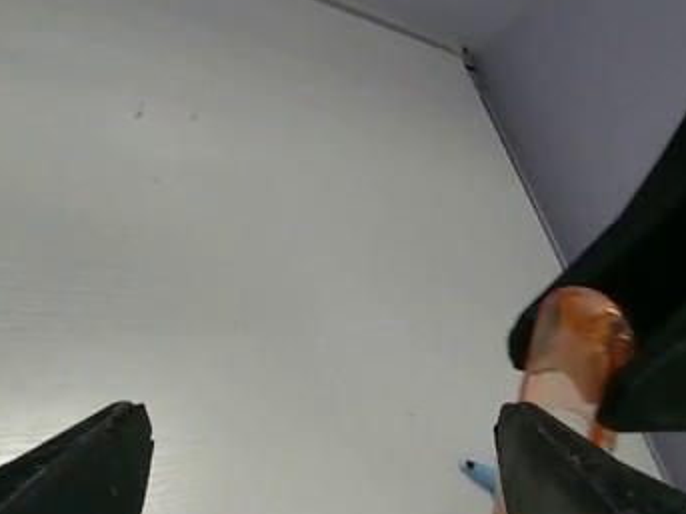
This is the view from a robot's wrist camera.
[request] Estimate the true distance between pixel column 359, row 483 and pixel column 401, row 63. Use a full sentence.
[reply] A string stretched from pixel column 359, row 483 to pixel column 401, row 63 would measure 479 millimetres.
[request] Is pixel column 37, row 161 nearer than 200 millimetres to the camera or not? Answer yes or no.
[reply] no
[request] distance from camera to pixel column 359, row 483? Use a full sentence.
[reply] From where the picture was taken, pixel column 359, row 483 is about 463 millimetres away.
